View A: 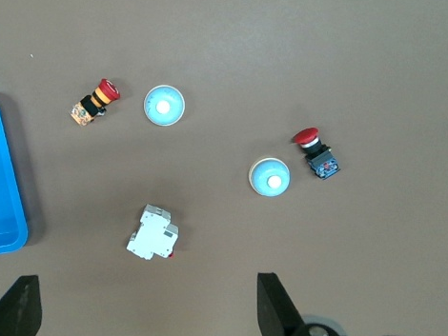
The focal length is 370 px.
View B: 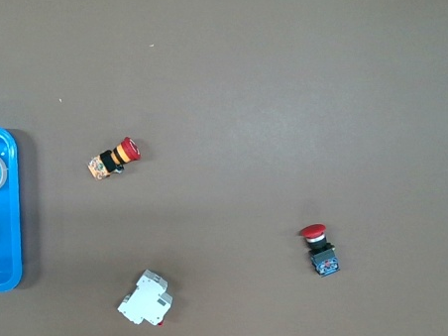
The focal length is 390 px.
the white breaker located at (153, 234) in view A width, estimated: 6.6 centimeters
